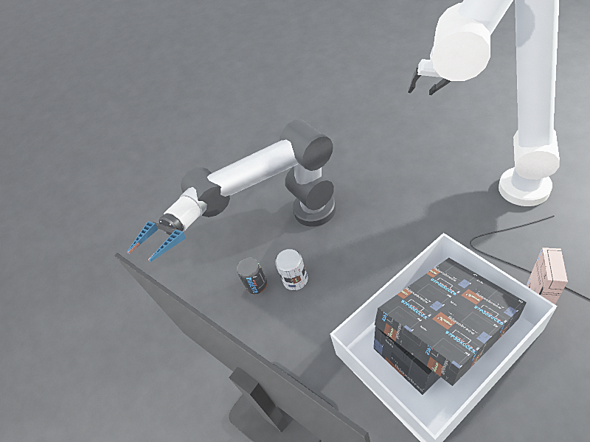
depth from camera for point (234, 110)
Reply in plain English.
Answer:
Roughly 6.1 ft.
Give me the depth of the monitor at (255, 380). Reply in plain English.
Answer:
2.6 ft or so.
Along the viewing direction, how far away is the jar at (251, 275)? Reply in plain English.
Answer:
Somewhere near 3.8 ft.
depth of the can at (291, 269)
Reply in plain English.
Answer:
It's roughly 3.7 ft from the lens.
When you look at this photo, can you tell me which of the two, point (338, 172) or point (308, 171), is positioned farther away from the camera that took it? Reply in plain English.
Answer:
Probably point (338, 172).
